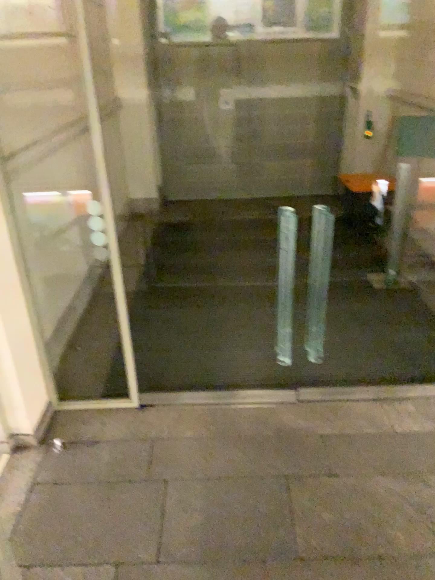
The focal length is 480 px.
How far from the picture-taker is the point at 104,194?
301 centimetres

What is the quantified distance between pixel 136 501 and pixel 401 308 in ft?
10.8

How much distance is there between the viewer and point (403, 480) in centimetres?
304

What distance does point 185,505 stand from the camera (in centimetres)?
291

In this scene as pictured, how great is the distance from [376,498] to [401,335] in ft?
6.41

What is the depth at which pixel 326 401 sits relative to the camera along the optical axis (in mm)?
3738

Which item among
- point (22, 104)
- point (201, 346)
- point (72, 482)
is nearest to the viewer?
point (72, 482)

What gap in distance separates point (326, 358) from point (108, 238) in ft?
7.33

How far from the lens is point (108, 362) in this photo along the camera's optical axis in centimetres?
425

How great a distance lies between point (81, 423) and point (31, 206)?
5.69 feet

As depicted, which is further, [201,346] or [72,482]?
[201,346]

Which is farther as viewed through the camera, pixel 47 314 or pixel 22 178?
pixel 47 314

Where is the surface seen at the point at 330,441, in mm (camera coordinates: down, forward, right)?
(1108, 3371, 801)

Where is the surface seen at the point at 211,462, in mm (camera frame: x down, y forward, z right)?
(1191, 3209, -39)

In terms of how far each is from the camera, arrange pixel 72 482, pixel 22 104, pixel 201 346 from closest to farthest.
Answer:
1. pixel 72 482
2. pixel 22 104
3. pixel 201 346

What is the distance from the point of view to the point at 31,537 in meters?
2.75

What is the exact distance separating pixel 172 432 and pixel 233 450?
1.56 feet

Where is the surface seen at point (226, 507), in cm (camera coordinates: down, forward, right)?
(134, 289, 6)

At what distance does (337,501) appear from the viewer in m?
2.92

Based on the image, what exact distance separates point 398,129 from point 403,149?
0.22 meters

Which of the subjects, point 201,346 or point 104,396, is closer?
point 104,396

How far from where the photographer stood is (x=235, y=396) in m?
3.73

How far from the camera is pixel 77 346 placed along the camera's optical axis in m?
4.44
